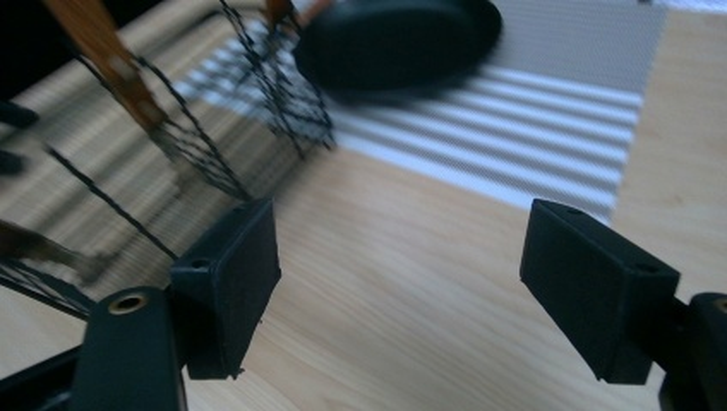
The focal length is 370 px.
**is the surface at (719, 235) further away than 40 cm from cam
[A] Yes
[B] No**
[B]

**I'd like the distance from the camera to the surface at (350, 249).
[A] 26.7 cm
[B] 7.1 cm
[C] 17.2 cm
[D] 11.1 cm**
[A]

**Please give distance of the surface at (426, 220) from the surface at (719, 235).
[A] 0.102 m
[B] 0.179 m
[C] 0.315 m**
[B]

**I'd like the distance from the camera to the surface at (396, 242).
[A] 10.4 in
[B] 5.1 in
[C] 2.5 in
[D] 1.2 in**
[A]

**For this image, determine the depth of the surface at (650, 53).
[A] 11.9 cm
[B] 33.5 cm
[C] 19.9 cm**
[B]

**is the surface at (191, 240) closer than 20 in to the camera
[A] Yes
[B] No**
[A]

